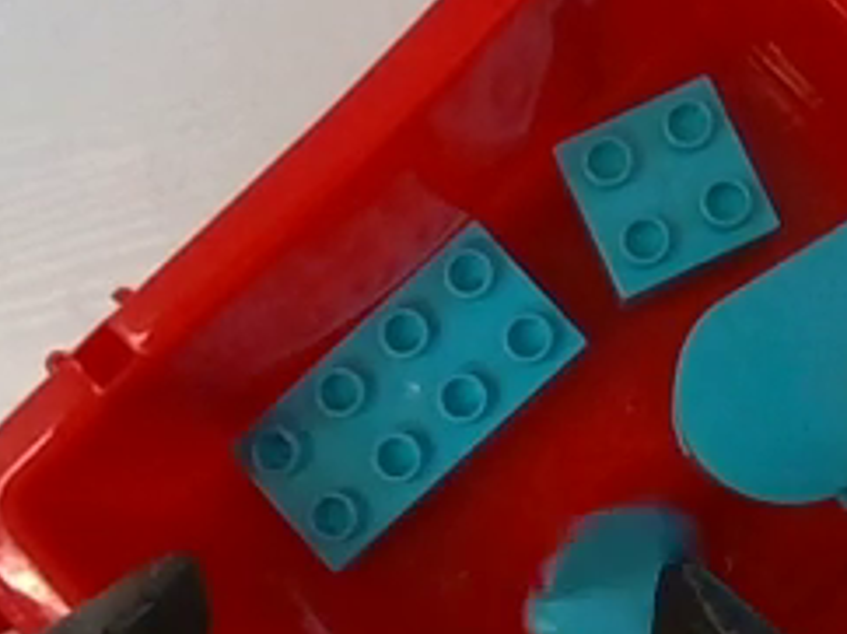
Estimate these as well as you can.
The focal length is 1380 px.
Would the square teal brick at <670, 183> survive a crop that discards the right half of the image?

No

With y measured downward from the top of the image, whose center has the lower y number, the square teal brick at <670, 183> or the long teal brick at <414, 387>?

The square teal brick

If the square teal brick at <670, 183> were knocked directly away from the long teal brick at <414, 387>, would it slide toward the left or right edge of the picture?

Right

